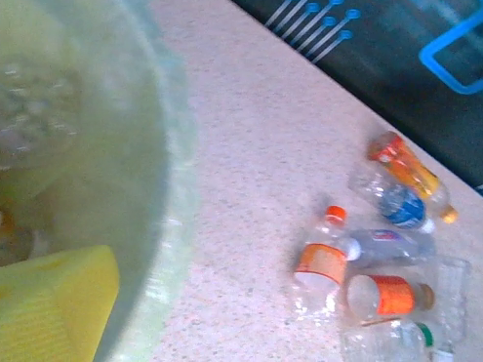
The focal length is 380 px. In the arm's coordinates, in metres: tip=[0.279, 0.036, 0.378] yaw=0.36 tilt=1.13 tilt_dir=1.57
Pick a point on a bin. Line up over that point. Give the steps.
Bin: pixel (131, 186)
Where the gripper would land: (68, 324)
Offset right in the image ≈ -0.025 m, after correcting for the viewing angle (in raw pixels, the point is right of the landing spot)
Offset up in the image ≈ 0.046 m
Image right, in the arm's axes = (cos(yaw), sin(yaw)) = (cos(0.36), sin(0.36)) = (0.936, 0.352)
Image up, in the arm's axes = (-sin(yaw), cos(yaw)) = (-0.352, 0.936)
Move = offset right × image right + offset up × image up = -0.025 × (0.936, 0.352) + 0.046 × (-0.352, 0.936) = (-0.040, 0.034) m
Goal = tip + move = (0.279, 0.036) + (-0.040, 0.034) = (0.239, 0.070) m
Length of the move = √((-0.040)² + 0.034²) = 0.052 m
Lined up to begin with (within 0.02 m)? 0.052 ≥ 0.02, so no
